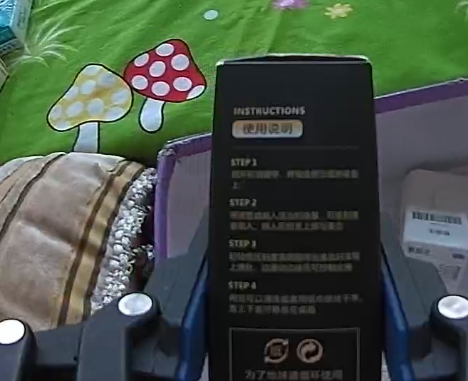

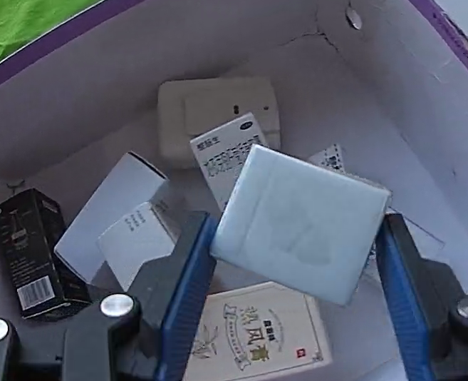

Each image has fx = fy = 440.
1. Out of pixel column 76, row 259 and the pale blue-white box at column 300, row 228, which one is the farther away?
pixel column 76, row 259
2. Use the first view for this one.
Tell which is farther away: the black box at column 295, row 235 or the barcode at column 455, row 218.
the barcode
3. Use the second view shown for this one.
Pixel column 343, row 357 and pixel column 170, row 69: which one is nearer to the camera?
pixel column 343, row 357
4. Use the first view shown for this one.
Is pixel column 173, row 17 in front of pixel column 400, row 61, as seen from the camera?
no
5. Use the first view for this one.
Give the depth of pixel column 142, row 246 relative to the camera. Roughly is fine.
about 22 centimetres
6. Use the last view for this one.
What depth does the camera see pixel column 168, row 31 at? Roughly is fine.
about 26 centimetres
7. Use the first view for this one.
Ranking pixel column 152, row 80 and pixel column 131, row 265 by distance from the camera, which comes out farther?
pixel column 152, row 80
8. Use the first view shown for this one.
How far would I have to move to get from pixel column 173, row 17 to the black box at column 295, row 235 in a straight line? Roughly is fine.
about 25 centimetres
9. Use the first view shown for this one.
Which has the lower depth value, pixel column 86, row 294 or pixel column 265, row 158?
pixel column 265, row 158
